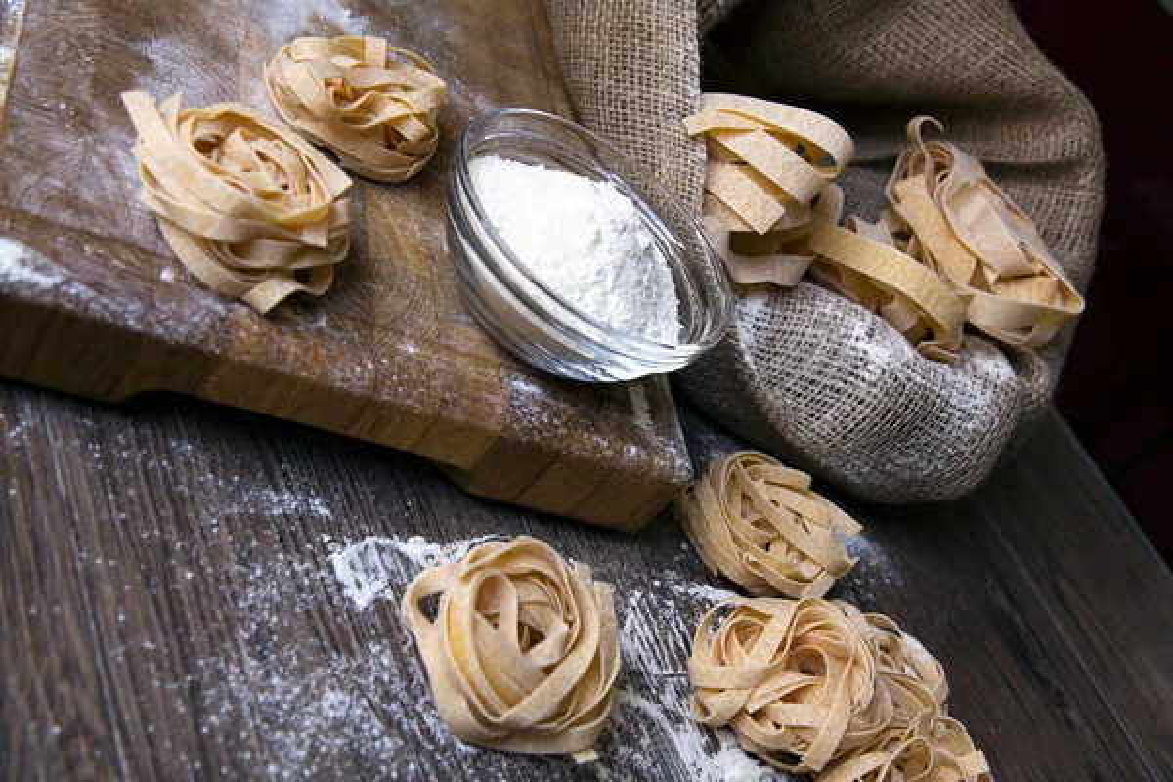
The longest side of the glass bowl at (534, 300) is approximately 9.8 cm.
